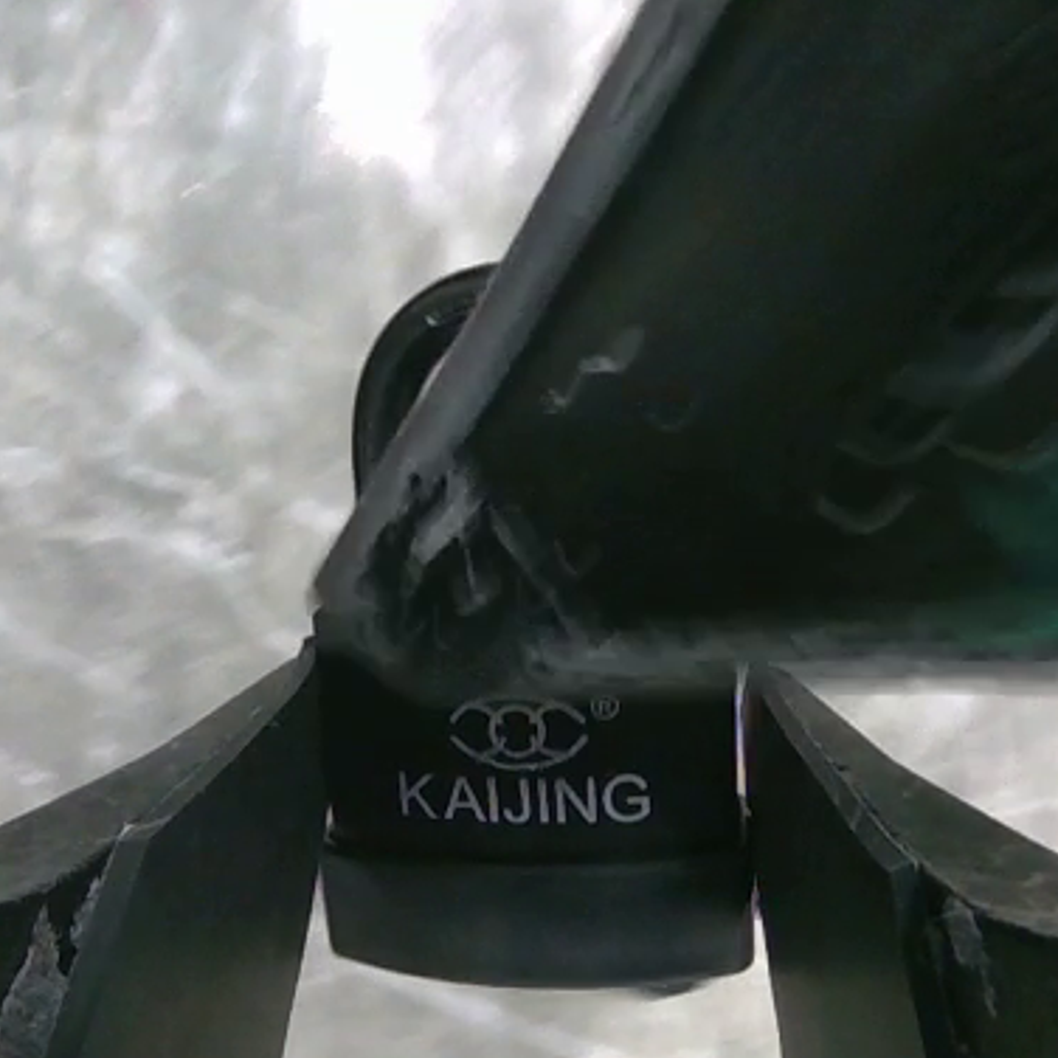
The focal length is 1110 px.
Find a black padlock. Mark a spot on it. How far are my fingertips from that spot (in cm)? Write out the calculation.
Where the fingertips would meet: at (534, 691), depth ≈ 14.9 cm
Black padlock: at (519, 839), depth ≈ 13.7 cm
Ahead = object depth - fingertip depth = 13.7 - 14.9 = -1.2 cm
Right of the fingertips ≈ -0.2 cm
Down from the fingertips ≈ 1.7 cm
Straight-line distance = √(ahead² + right² + down²) = √((-1.2)² + (-0.2)² + 1.7²) = 2.1 cm
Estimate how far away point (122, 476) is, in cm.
23.6
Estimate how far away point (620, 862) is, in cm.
13.6
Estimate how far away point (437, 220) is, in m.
0.262
